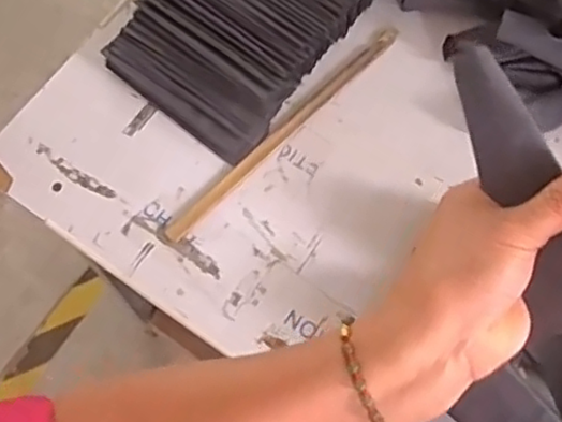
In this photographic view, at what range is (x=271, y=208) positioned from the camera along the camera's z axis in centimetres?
59.2

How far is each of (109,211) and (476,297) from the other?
1.108 ft

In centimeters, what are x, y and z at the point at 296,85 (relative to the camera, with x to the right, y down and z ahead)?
(1.3, -10.9, 61.7)

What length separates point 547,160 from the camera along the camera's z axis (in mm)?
364

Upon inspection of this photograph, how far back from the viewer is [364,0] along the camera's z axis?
63.4cm

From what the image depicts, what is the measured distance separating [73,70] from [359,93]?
252 mm

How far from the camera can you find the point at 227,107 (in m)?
0.60

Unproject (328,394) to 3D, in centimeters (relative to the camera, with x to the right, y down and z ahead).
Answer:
(2.2, 8.4, 34.7)

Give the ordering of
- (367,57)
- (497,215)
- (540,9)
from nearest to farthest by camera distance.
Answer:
1. (497,215)
2. (540,9)
3. (367,57)

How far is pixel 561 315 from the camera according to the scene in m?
0.37

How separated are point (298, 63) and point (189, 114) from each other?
0.335 feet

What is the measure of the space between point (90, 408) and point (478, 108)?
0.813 ft

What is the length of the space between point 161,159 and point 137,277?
0.10m

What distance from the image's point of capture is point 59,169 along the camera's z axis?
0.60m

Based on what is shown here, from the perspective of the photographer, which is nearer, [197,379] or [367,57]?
[197,379]

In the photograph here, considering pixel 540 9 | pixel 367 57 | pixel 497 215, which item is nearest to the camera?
pixel 497 215

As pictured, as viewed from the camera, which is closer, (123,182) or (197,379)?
(197,379)

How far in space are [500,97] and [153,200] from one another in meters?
0.31

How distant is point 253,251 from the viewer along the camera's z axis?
1.904 feet

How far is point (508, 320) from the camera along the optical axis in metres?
0.36

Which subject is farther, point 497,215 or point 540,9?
point 540,9

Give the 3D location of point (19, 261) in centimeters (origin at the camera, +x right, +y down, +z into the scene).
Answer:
(-49.9, 9.2, 140.1)

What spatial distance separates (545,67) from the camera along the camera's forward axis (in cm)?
59.7
